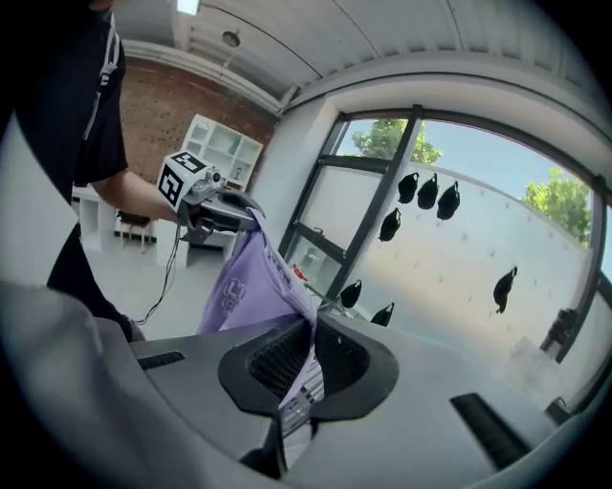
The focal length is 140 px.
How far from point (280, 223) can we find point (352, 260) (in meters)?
0.978

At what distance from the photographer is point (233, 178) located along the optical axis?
1.862m

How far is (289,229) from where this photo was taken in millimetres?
1763

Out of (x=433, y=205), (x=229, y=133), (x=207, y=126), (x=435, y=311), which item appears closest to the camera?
(x=435, y=311)

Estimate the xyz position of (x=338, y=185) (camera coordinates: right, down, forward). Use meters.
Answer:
(0.256, -0.585, 1.380)

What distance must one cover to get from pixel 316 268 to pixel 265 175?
1.520 metres

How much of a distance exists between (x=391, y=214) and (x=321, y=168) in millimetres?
994

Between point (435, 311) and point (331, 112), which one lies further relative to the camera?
point (331, 112)

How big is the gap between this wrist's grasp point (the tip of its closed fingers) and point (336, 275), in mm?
1109

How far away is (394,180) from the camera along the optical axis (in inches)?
37.23

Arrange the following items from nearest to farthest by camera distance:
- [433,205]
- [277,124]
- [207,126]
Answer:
1. [433,205]
2. [207,126]
3. [277,124]

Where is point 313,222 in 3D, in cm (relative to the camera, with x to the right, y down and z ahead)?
(-0.2, -24.0, 156.1)

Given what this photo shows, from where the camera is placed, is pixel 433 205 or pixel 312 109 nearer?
pixel 433 205

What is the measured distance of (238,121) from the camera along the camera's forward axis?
1.648 metres

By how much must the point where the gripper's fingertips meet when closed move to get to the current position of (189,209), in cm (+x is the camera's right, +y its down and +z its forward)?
(-19.2, -10.9, 8.2)

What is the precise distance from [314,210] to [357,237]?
662mm

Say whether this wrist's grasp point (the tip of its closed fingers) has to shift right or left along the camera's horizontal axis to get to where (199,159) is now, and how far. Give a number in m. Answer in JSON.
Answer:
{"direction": "left", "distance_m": 0.198}

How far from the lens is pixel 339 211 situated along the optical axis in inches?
52.33

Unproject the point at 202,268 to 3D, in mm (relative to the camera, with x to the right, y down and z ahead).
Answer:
(-1582, 355, 1749)

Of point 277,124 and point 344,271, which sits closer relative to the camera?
point 344,271

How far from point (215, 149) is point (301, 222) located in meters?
1.534

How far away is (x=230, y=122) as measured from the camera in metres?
1.591

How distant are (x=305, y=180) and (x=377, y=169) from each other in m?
0.838

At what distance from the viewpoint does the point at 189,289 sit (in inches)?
52.65

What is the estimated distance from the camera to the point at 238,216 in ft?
0.717

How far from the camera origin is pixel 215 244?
2.258 m

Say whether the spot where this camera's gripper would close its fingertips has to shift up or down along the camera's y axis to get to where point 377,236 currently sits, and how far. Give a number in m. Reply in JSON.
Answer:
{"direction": "up", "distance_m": 0.112}
